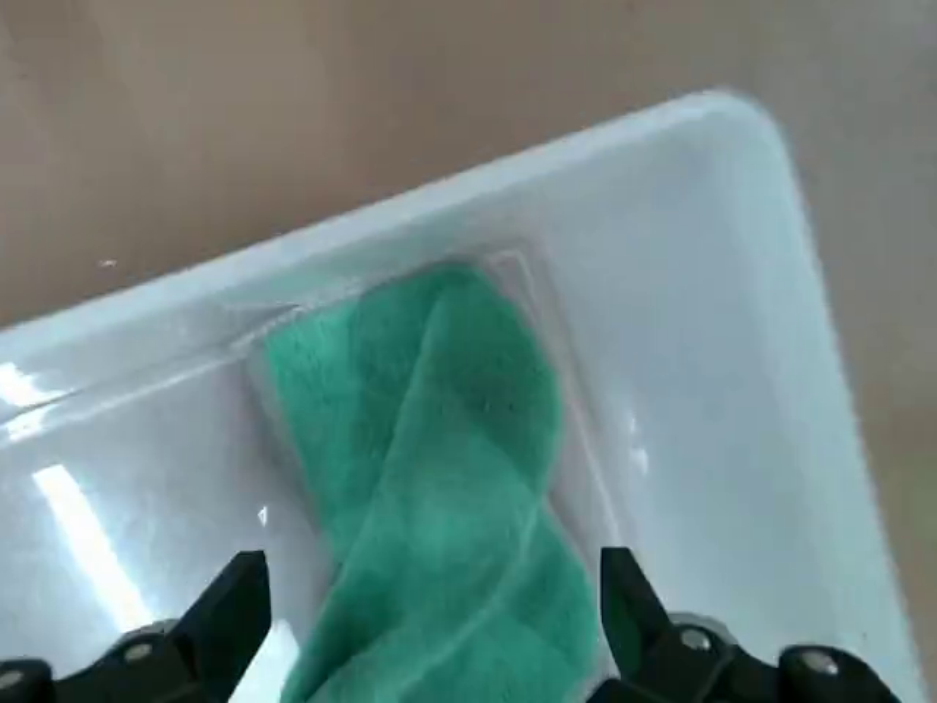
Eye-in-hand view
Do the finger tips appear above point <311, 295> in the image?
No.
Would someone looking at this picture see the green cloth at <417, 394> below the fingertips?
No.
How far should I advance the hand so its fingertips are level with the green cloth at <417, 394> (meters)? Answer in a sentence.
Along where the gripper points, the separation between its tips and the green cloth at <417, 394> is 0.022 meters.
